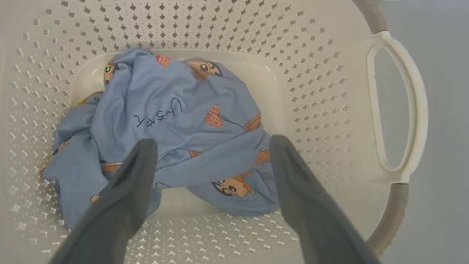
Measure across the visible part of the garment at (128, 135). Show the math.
Physical size ≈ 19.5 cm
Edge pixels: (54, 141), (262, 126)
Apparent size = √((262 - 54)² + (141 - 126)²) = 209 px
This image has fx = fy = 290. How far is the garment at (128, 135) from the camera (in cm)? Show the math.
Distance from the camera = focal length × physical size / apparent size = 290 × 19.5 / 209 = 27.1 cm
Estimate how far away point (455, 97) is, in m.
0.40
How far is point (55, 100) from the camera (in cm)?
25.9
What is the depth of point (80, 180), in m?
0.23
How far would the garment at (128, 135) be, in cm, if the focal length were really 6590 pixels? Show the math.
Distance from the camera = focal length × physical size / apparent size = 6590 × 19.5 / 209 = 614.9 cm
